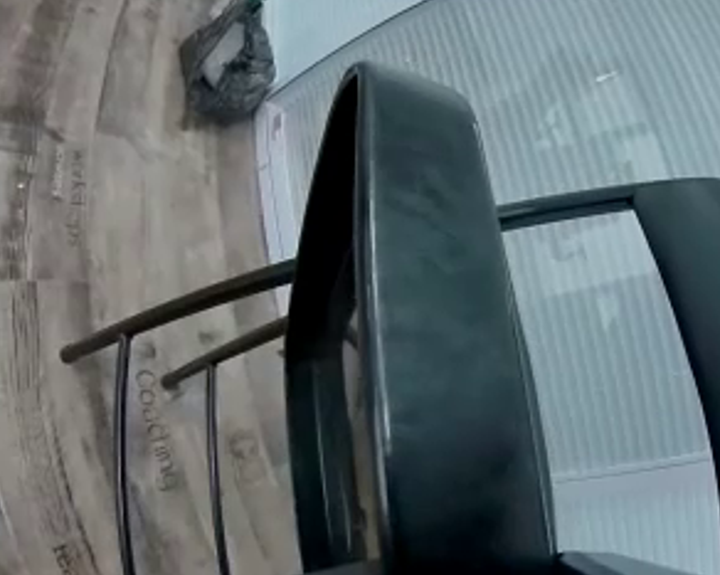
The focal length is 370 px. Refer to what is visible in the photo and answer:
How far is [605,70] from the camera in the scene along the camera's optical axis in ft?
1.95

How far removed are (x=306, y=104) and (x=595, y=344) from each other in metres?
0.96

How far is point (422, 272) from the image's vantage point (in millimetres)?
96

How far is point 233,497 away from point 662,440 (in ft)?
2.68

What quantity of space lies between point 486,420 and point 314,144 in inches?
41.00

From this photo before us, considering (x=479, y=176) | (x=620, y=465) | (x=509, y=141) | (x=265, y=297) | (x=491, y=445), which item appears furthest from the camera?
(x=265, y=297)

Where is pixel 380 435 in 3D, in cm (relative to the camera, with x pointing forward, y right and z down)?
(7.8, 0.3, 3.2)

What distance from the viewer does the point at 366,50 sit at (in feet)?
3.14

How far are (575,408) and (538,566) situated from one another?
612 mm

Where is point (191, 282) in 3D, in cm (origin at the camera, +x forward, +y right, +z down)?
(81.6, -35.3, -1.9)

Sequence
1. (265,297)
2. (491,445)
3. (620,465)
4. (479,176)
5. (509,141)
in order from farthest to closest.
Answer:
(265,297) → (509,141) → (620,465) → (479,176) → (491,445)

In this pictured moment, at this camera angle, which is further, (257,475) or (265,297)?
(265,297)

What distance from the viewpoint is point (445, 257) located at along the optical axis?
3.85 inches

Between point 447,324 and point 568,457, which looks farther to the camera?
point 568,457

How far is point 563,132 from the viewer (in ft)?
2.07

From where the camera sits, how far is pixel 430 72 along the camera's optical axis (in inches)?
32.71

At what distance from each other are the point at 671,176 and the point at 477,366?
683 mm

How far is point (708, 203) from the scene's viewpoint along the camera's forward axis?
21.0 cm

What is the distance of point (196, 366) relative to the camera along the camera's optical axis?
0.60m

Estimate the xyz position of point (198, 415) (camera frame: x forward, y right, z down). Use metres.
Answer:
(0.705, -0.318, 0.227)

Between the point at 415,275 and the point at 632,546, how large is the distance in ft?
2.42

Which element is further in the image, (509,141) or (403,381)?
(509,141)

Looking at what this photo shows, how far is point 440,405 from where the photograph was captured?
8.0cm
